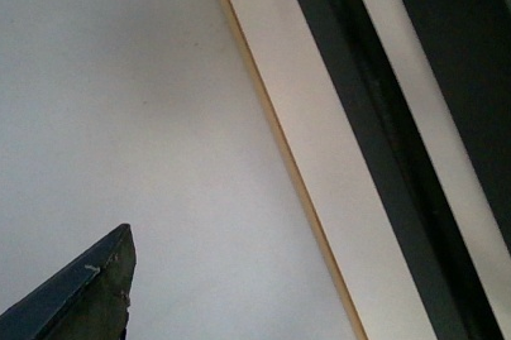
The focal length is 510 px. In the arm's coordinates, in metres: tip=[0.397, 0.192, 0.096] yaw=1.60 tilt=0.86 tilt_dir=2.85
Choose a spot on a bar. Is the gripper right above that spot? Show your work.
Bar: at (367, 108)
Going straight down, the gripper lands at: (194, 256)
Offset right in the image ≈ 0.001 m
Offset up in the image ≈ 0.023 m
Image right, in the arm's axes = (cos(yaw), sin(yaw)) = (cos(1.60), sin(1.60)) = (-0.029, 1.000)
Image up, in the arm's axes = (-sin(yaw), cos(yaw)) = (-1.000, -0.029)
Move = offset right · image right + offset up · image up = 0.001 · (-0.029, 1.000) + 0.023 · (-1.000, -0.029) = (-0.023, 0.000) m
Goal = tip + move = (0.397, 0.192) + (-0.023, 0.000) = (0.374, 0.192) m
Distance to move = √((-0.023)² + 0.000²) = 0.023 m
Lined up (within 0.02 m)? 0.023 ≥ 0.02, so no
